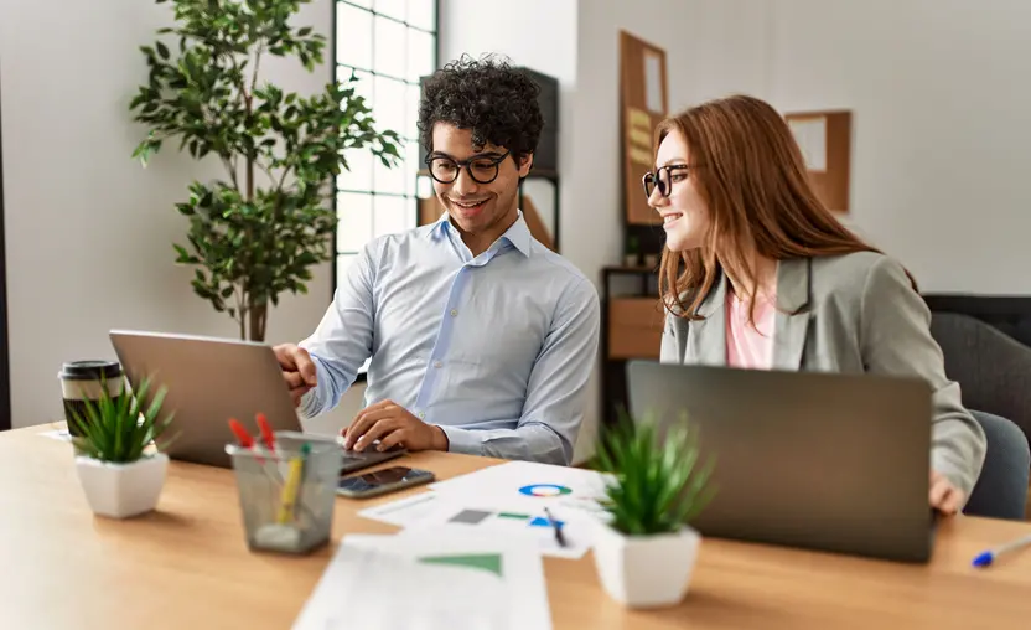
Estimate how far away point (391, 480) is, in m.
1.376
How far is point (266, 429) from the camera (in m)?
1.129
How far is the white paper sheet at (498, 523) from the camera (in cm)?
118.1
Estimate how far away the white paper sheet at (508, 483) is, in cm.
138.3
